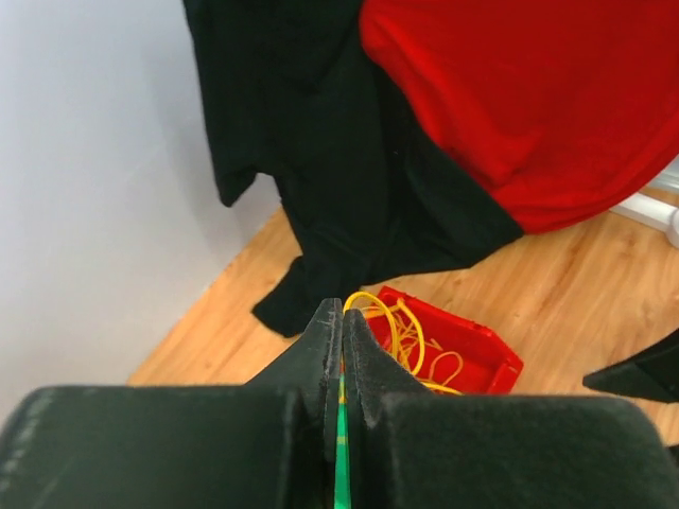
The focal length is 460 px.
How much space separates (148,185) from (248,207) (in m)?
0.182

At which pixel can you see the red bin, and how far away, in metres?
[487,355], 0.525 metres

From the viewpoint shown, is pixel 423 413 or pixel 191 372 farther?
pixel 191 372

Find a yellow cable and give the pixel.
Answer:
(392, 315)

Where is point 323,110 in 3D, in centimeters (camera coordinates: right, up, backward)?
(-1.8, 15.9, -50.8)

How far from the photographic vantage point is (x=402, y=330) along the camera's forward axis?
574mm

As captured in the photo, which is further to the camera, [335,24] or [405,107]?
[405,107]

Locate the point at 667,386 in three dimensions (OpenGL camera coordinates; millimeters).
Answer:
(235, -95, -321)

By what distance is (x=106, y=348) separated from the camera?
2.053 feet

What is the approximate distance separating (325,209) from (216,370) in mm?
275

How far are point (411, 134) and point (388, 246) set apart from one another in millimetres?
166

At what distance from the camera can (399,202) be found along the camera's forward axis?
0.655 meters

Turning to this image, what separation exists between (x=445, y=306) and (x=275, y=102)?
33.6 centimetres

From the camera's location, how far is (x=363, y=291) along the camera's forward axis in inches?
25.37

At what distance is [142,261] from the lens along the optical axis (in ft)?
2.025

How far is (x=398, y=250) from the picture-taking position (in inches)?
26.10

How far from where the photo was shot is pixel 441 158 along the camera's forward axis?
0.571 metres

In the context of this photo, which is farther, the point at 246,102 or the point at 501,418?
the point at 246,102

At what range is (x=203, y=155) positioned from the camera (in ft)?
2.062
